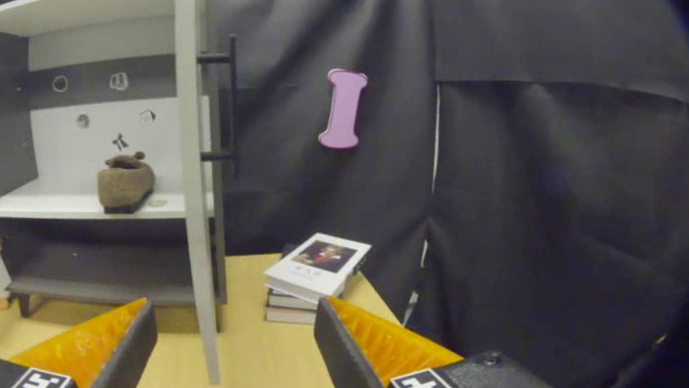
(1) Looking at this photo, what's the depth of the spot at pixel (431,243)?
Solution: Around 124.2 centimetres.
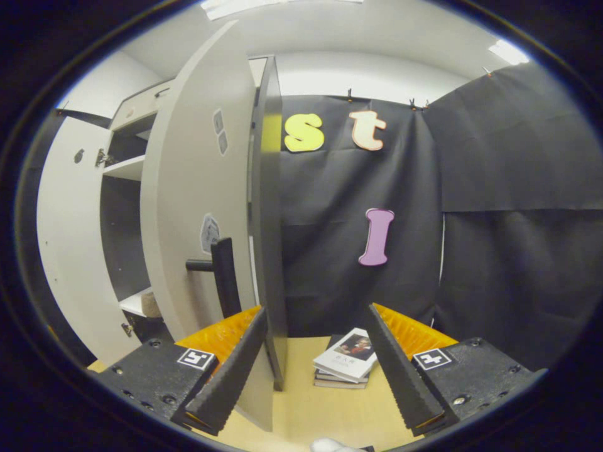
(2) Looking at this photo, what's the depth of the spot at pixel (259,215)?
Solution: Around 34.8 centimetres.
